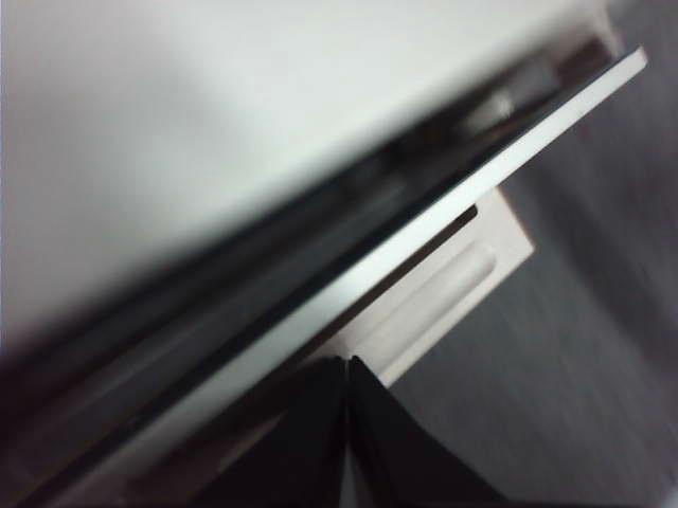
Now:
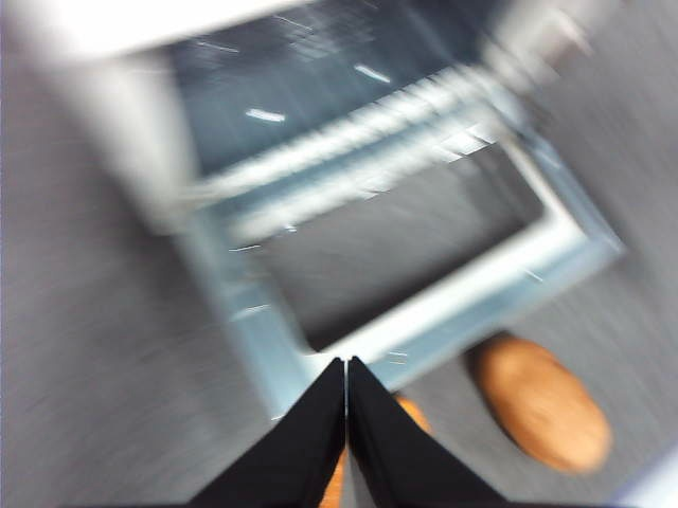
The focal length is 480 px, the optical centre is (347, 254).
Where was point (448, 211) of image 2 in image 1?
hidden
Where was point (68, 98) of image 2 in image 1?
out of view
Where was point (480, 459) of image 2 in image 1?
out of view
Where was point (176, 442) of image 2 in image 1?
out of view
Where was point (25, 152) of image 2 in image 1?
out of view
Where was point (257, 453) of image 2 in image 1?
on the gripper
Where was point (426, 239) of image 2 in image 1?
hidden
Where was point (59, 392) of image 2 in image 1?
out of view
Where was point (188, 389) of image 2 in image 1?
out of view
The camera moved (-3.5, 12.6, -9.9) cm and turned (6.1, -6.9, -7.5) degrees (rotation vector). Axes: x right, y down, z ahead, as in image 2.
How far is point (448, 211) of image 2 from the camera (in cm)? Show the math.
In image 1: hidden, so can't triangulate
Depth ~ 41.2 cm
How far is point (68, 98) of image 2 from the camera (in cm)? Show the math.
In image 1: out of view, so can't triangulate
Depth ~ 38.4 cm
